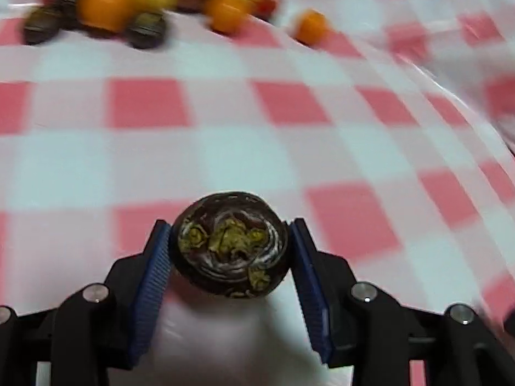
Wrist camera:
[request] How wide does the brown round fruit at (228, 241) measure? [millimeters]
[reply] About 40 mm.
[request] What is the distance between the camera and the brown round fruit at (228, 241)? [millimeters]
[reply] About 106 mm.
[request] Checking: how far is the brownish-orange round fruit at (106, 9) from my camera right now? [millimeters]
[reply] About 255 mm.
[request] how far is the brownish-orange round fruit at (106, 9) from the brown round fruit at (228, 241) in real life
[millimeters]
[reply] About 233 mm.
